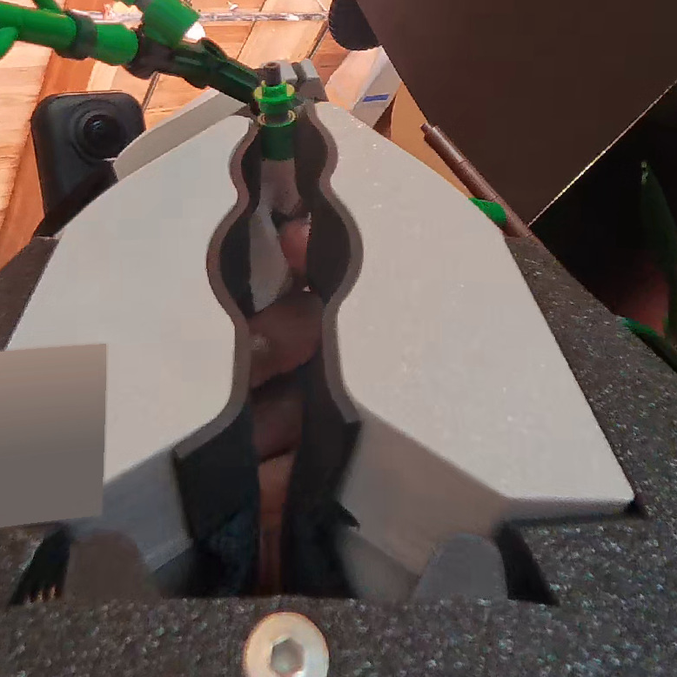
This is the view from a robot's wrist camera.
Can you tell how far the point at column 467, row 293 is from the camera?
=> Roughly 8.8 cm.
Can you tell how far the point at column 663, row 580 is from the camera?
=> Roughly 6.6 cm.
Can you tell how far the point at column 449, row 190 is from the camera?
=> Roughly 10.3 cm.
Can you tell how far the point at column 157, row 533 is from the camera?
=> Roughly 7.5 cm.
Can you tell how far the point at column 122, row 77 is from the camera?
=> Roughly 361.9 cm.
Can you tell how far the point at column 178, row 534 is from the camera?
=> Roughly 7.8 cm.
